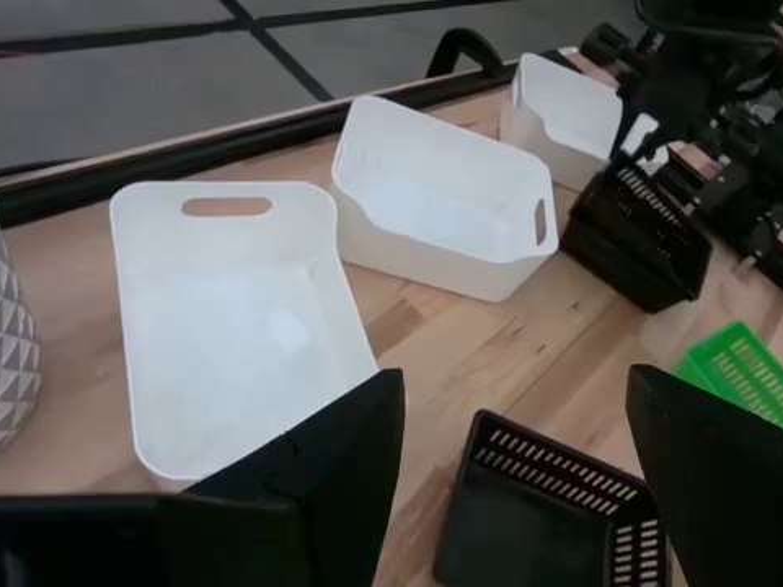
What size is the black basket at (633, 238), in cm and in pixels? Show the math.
True span: about 16.8 cm
Opposite edges: (582, 194), (700, 284)
Span in the image = sqrt((700 - 582)^2 + (284 - 194)^2) = 148 px
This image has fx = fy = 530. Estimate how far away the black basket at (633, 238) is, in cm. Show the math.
Depth = focal length * true span / span in the image = 530 * 16.8 / 148 = 60.2 cm
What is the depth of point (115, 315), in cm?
35.2
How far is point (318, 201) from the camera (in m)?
0.387
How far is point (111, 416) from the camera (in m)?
0.316
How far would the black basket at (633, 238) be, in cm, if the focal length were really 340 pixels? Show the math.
Depth = focal length * true span / span in the image = 340 * 16.8 / 148 = 38.6 cm
